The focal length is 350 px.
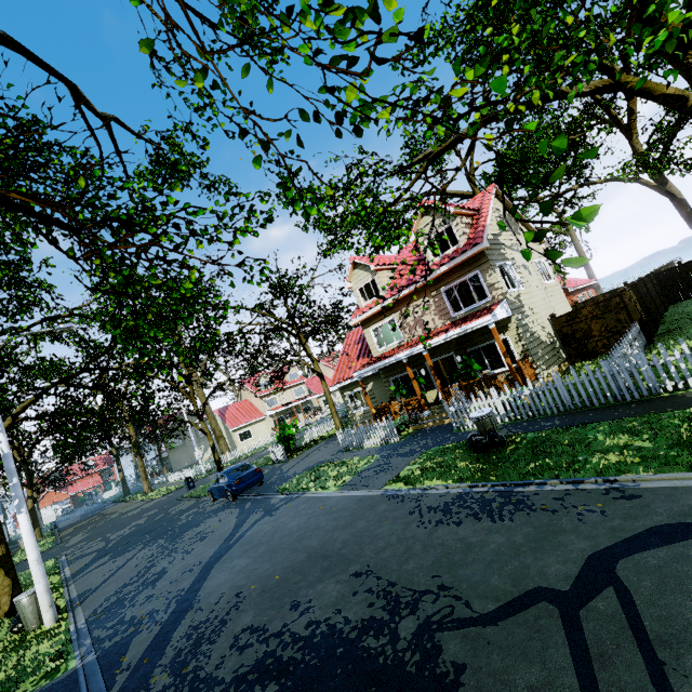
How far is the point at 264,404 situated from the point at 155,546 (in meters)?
35.2

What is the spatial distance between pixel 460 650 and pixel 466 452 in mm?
6558

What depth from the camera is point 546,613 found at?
387cm

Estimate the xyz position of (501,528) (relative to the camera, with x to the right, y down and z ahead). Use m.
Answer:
(2.62, 3.08, 5.85)

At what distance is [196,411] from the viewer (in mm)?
22922

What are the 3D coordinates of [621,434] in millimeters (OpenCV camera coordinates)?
(5713, 1830, 7184)

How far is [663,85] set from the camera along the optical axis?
5.64 m

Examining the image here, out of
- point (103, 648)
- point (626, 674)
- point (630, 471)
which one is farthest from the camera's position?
point (103, 648)

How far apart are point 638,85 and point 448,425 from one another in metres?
11.9

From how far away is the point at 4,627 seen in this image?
10.9 metres

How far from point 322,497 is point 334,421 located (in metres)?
14.3

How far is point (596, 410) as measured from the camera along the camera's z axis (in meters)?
9.28

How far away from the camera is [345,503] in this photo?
10.2 m

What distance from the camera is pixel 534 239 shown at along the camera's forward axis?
2146 millimetres

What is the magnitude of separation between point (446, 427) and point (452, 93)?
12.9 meters

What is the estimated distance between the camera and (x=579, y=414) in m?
9.48

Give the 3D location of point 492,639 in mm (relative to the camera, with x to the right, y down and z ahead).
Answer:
(1613, 3231, 3809)

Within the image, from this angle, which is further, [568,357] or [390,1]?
[568,357]

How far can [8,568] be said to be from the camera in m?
12.1

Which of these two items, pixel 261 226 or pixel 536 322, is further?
pixel 536 322

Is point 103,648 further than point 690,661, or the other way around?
point 103,648

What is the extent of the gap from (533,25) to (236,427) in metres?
47.3

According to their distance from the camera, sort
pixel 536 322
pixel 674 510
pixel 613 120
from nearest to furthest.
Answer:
pixel 674 510
pixel 536 322
pixel 613 120
